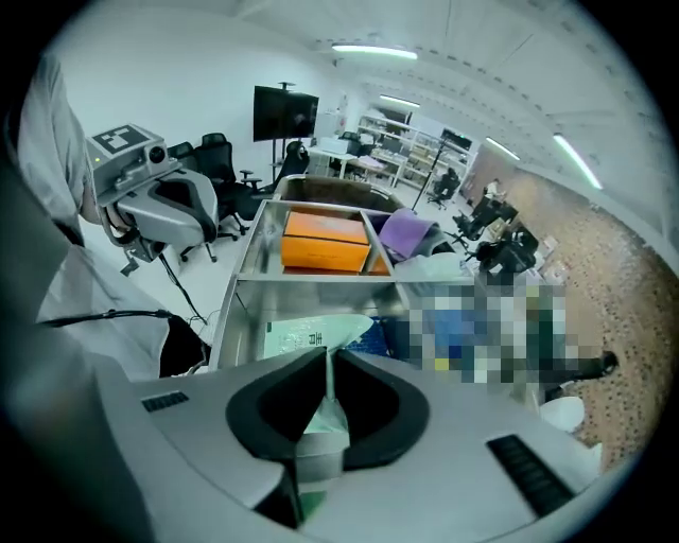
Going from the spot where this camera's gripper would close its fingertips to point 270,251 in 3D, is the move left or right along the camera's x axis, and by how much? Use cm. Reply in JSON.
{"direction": "left", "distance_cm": 14.1}

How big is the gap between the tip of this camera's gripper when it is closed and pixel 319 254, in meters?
0.20

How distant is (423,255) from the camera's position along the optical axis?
31.5cm

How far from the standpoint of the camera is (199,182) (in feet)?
0.45

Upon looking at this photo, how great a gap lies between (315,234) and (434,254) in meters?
0.25

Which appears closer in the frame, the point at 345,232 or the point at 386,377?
the point at 386,377

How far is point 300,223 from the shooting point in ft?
1.01

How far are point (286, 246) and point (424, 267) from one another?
0.872 feet

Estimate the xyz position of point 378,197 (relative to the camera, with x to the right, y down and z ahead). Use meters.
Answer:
(0.184, -0.303, 0.642)

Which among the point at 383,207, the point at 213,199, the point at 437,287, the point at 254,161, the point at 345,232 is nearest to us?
the point at 213,199

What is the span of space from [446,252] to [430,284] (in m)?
0.10

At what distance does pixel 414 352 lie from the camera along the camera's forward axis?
0.19m

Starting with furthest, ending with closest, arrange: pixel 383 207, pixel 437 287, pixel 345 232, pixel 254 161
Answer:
pixel 254 161 → pixel 383 207 → pixel 345 232 → pixel 437 287

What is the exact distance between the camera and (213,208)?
127mm

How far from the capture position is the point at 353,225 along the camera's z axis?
342mm

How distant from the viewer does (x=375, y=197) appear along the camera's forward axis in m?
0.64

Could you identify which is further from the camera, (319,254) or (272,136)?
(272,136)

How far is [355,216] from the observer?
15.49 inches

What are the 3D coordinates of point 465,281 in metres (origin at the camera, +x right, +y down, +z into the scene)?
(0.258, 0.027, 0.267)

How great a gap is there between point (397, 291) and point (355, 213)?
9.45 inches

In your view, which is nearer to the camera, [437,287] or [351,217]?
[437,287]

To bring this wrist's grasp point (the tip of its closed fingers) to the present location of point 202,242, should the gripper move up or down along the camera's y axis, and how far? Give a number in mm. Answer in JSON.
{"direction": "up", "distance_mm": 73}

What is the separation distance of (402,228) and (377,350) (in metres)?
0.27

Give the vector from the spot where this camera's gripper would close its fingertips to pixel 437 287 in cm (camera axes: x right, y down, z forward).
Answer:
(18.8, -1.8, 14.8)

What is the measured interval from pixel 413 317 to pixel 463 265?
0.603 ft

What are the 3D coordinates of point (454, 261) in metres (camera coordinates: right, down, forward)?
(0.245, -0.014, 0.284)

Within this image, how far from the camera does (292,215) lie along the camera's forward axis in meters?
0.32
